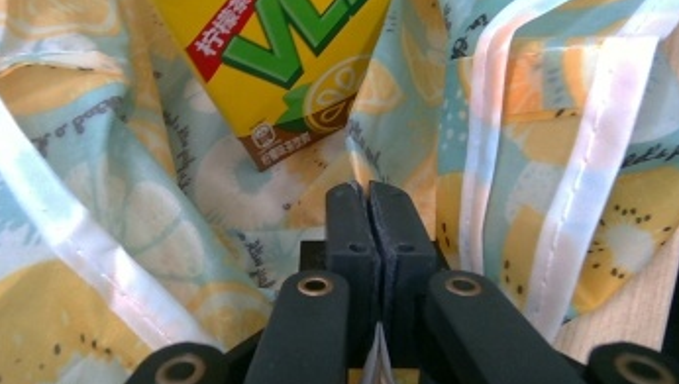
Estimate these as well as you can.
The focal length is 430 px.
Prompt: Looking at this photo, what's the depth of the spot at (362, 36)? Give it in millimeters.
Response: About 130 mm.

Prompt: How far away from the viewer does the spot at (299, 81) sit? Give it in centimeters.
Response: About 13.8 cm.

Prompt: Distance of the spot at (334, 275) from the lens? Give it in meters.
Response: About 0.076 m.

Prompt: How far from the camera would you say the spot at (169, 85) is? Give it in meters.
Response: About 0.185 m.

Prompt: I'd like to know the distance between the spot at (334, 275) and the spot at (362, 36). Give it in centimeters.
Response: About 8.3 cm.

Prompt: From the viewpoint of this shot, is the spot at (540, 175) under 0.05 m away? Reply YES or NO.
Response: NO.

